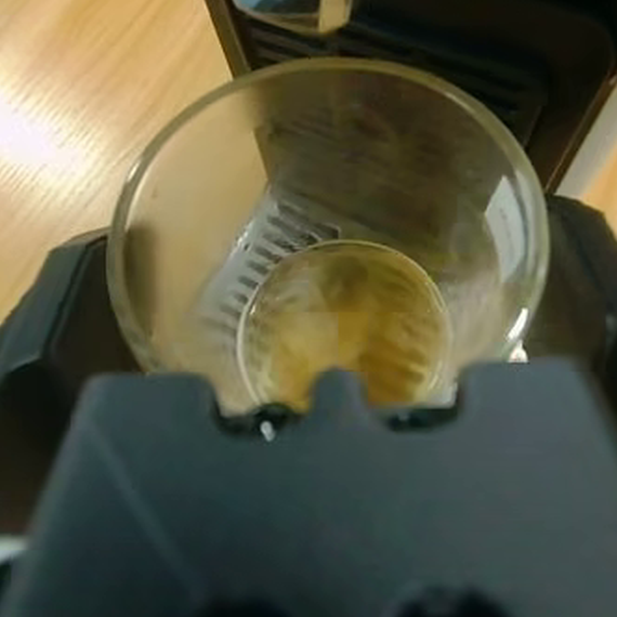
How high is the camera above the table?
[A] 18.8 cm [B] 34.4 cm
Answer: [A] 18.8 cm
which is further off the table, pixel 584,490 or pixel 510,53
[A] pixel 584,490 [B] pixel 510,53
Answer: [A] pixel 584,490
